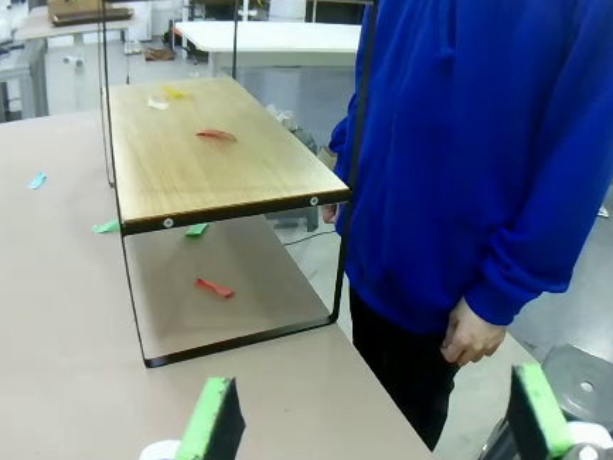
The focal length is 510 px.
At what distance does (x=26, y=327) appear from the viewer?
0.492 m

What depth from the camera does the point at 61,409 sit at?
410mm

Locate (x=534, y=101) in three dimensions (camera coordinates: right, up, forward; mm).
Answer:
(215, 124, 441)

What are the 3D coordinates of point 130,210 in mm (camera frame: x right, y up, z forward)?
(-143, 16, 399)

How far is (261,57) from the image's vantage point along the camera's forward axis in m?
1.777

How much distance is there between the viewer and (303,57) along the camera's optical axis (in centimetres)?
181.8

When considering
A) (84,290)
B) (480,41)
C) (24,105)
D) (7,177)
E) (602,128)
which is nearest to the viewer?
(602,128)

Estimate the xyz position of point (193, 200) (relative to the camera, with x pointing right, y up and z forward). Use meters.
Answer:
(-0.095, 0.025, 0.420)

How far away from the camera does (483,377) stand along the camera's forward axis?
1.612 m

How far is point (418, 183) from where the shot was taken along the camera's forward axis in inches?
21.62

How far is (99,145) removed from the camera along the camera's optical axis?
90.8 centimetres

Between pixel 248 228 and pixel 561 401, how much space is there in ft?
2.705

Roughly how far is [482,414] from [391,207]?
3.839 feet

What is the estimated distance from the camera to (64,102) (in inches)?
125.00

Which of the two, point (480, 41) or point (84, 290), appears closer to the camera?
point (480, 41)

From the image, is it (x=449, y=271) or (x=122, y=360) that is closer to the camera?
(x=122, y=360)

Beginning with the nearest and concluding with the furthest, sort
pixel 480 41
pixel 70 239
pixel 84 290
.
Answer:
1. pixel 480 41
2. pixel 84 290
3. pixel 70 239

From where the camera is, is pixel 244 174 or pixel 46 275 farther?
pixel 46 275

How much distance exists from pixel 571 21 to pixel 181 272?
0.506 meters

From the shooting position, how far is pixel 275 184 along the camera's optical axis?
1.490ft

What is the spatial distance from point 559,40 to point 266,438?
1.458 ft

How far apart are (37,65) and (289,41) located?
4.212 feet

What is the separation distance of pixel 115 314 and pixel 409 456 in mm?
337
